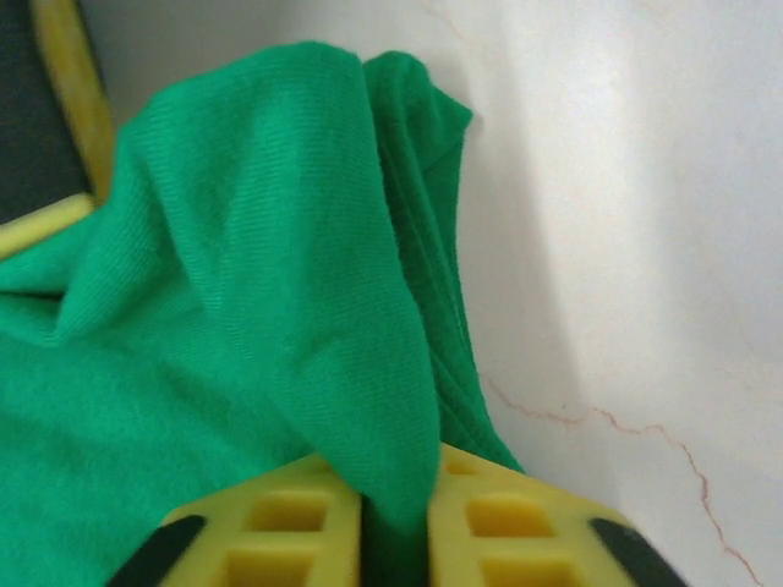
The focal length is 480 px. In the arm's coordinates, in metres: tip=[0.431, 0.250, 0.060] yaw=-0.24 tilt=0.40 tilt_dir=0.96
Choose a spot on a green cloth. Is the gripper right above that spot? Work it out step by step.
Green cloth: at (253, 312)
Spot straight below the gripper: (396, 465)
Error right in the picture ~ -0.023 m
Error up in the picture ~ 0.032 m
Picture right, in the arm's axes = (cos(yaw), sin(yaw)) = (cos(-0.24), sin(-0.24)) = (0.971, -0.238)
Picture up, in the arm's axes = (-sin(yaw), cos(yaw)) = (0.238, 0.971)
Move = error right * picture right + error up * picture up = -0.023 * (0.971, -0.238) + 0.032 * (0.238, 0.971) = (-0.015, 0.037) m
New position = tip + move = (0.431, 0.250) + (-0.015, 0.037) = (0.416, 0.287) m
Distance to move = sqrt((-0.015)**2 + 0.037**2) = 0.040 m
Lined up (within 0.02 m)? 0.040 >= 0.02, so no
